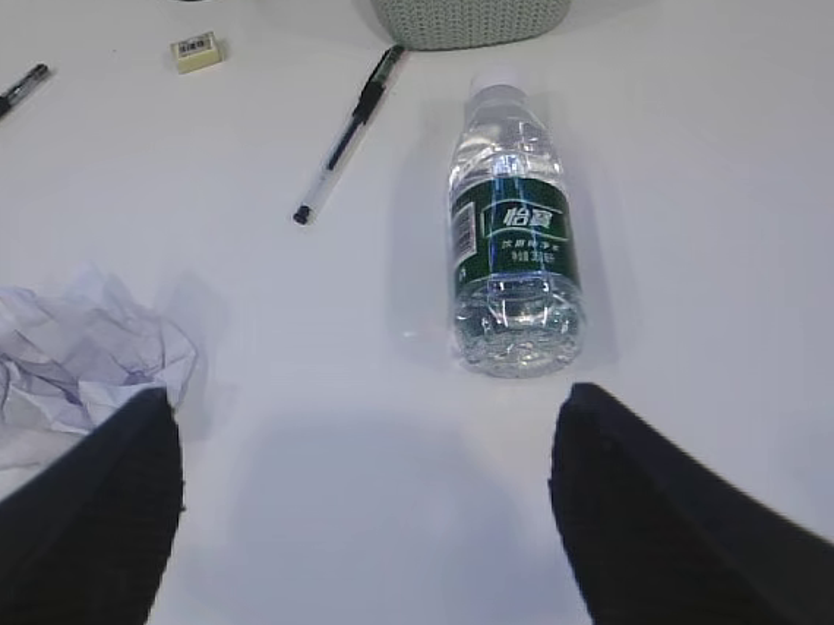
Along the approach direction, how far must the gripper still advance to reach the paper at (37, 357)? approximately 18.1cm
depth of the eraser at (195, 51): approximately 50.6cm
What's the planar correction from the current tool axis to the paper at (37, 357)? 14.3cm left, 10.3cm down
